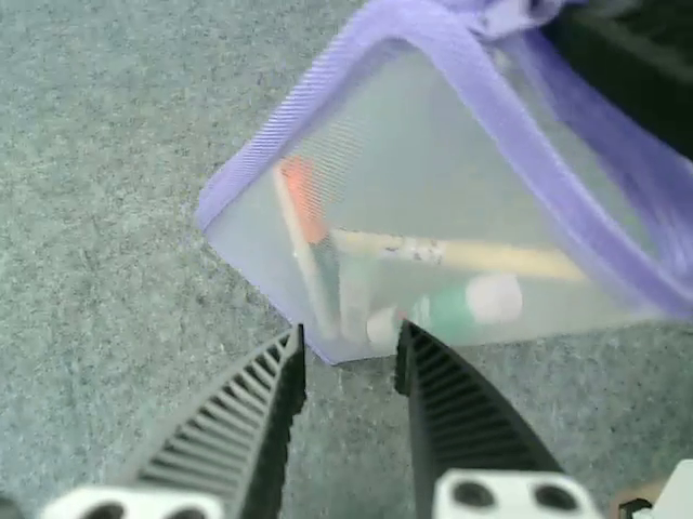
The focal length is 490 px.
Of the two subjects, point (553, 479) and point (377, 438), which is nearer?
point (553, 479)

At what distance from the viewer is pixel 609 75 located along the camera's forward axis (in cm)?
9.3

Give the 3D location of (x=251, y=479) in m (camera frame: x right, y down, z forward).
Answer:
(-0.015, 0.036, 0.080)

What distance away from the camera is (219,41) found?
39.0cm

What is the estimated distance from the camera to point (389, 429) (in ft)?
0.95

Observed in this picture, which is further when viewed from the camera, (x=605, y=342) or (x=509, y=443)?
(x=605, y=342)

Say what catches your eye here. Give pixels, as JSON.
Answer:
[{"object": "pencil", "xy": [476, 257]}]

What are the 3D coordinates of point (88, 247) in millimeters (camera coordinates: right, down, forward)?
(-166, -8, 318)

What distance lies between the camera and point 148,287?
1.023ft

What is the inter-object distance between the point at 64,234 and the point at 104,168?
0.05 m

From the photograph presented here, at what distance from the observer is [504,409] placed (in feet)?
0.31

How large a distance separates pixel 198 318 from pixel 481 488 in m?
0.26

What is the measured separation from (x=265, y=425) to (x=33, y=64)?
0.40 metres

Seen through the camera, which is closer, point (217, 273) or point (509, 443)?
point (509, 443)

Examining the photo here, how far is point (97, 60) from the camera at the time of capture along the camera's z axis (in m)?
0.37

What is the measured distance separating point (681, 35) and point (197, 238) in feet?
0.95

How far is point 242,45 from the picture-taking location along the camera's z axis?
389 millimetres

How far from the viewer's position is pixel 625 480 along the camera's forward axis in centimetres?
28.8
